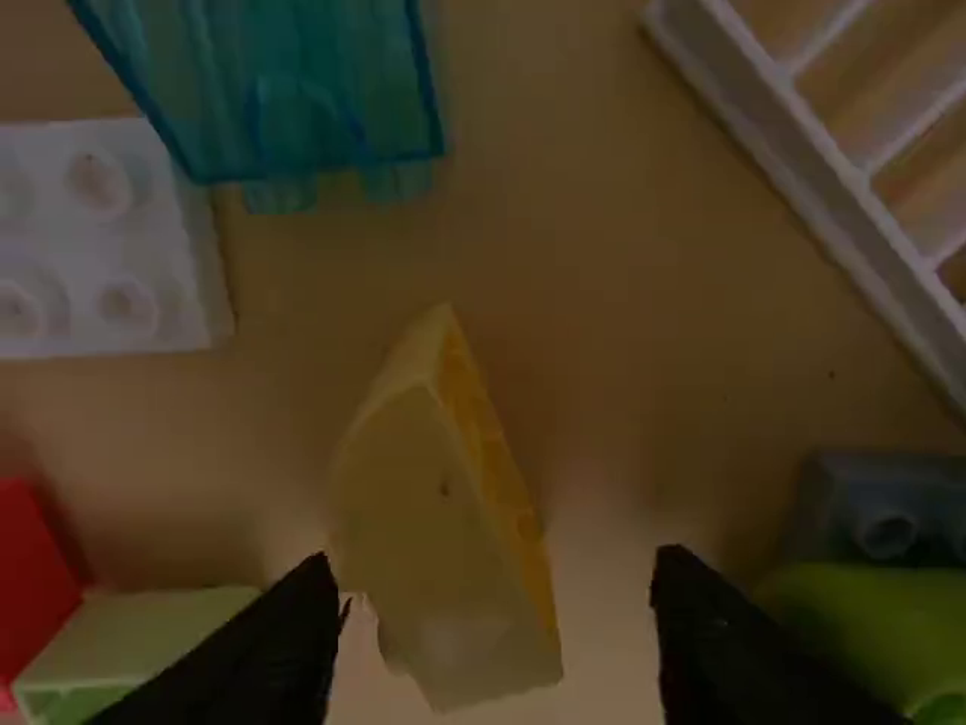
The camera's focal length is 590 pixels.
> If the goal is to move the gripper away from the pale green block seen at [123, 638], is the correct sideways direction left or right?
right
> in this photo, which way does the red block seen at [38, 582] have to slide to end up at the separate yellow block seen at [438, 535]: right or left?
right
